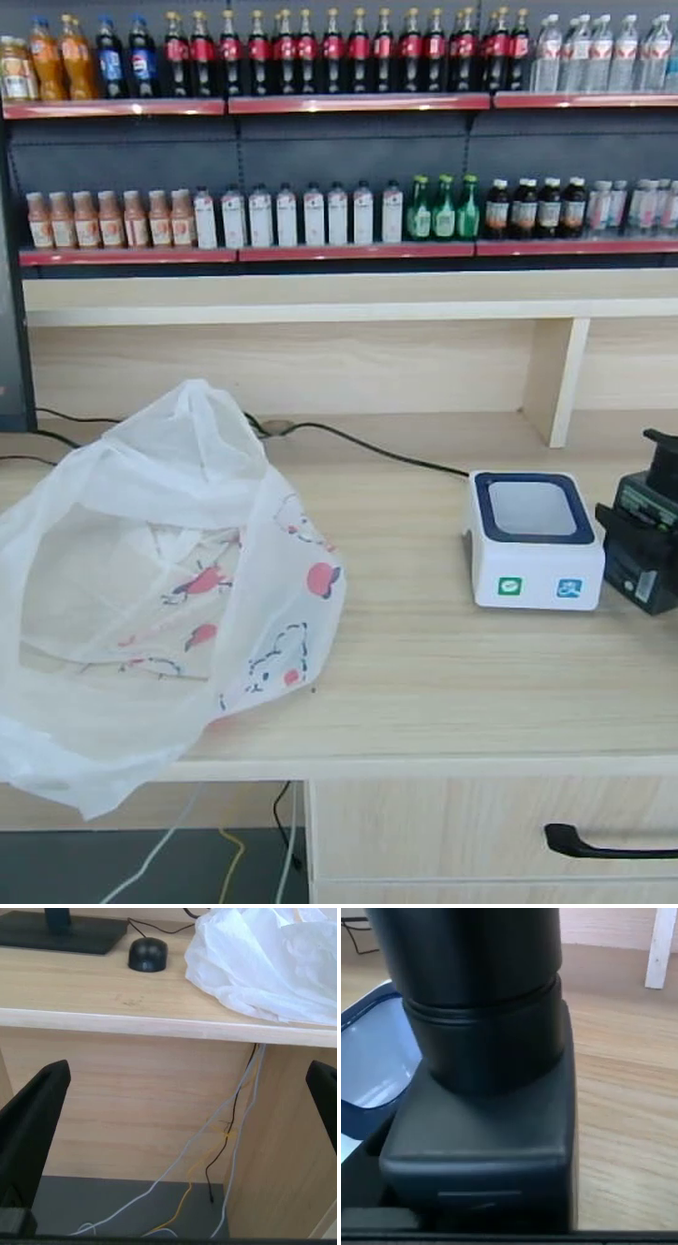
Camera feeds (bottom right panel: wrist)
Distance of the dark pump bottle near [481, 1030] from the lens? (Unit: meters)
0.056
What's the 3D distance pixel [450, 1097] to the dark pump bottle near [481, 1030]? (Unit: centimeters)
1.7
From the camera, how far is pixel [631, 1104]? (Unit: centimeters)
18.3
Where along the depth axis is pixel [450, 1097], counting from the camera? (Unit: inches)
2.6
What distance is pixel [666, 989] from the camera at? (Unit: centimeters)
27.7
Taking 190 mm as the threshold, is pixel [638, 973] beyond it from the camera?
yes
